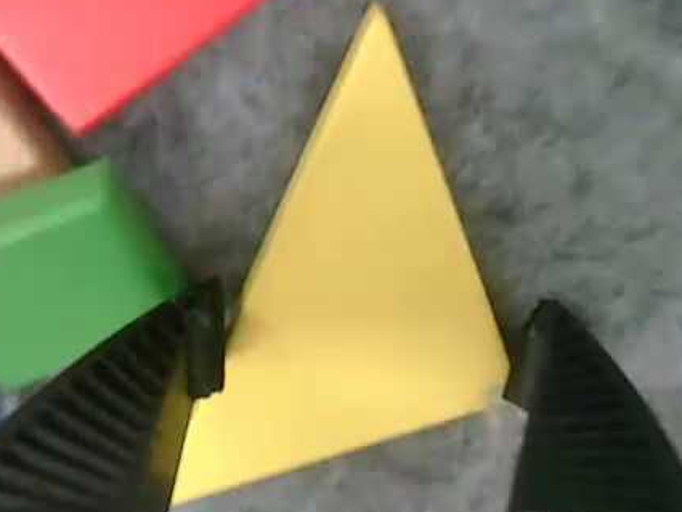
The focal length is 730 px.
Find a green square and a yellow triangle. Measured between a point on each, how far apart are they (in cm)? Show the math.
Green square: pixel (24, 278), depth ≈ 10.9 cm
Yellow triangle: pixel (366, 342), depth ≈ 12.3 cm
Difference in the image plane ≈ 5.5 cm
Depth difference = 12.3 - 10.9 = 1.4 cm
Straight-line distance = sqrt(difference in the image plane^2 + depth difference^2) = sqrt(5.5^2 + 1.4^2) = 5.7 cm
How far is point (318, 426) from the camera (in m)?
0.132
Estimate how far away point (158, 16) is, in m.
0.098
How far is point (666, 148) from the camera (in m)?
0.110
